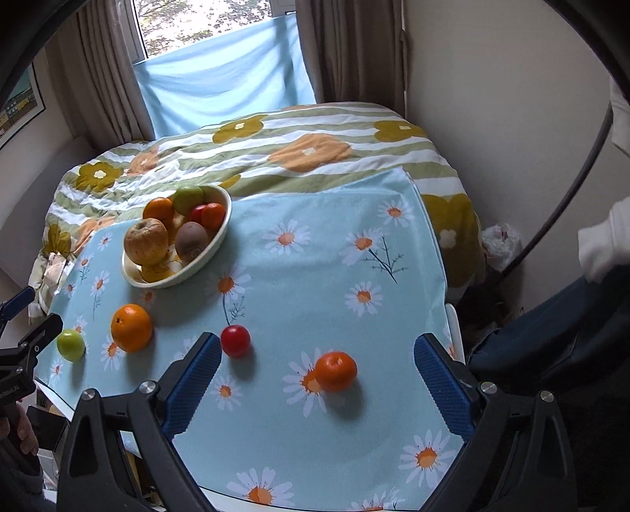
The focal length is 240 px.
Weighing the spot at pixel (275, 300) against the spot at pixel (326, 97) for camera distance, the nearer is the spot at pixel (275, 300).
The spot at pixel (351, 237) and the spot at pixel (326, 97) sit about one hundred thirty-two centimetres from each other.
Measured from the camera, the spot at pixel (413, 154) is sixty-six centimetres away.
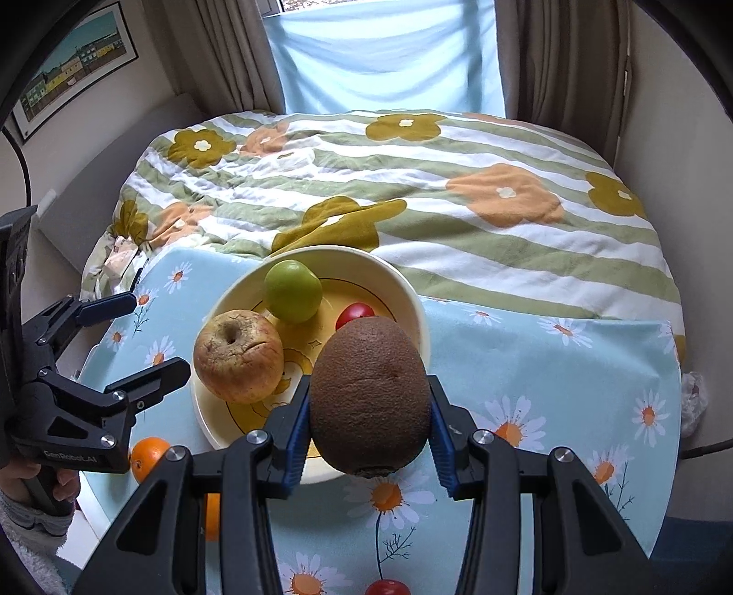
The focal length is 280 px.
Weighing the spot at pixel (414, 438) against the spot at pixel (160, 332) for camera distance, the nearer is the spot at pixel (414, 438).
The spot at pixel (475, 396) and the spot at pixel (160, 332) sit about thirty-six centimetres from each other.
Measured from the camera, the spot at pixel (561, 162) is sixty-two centimetres away.
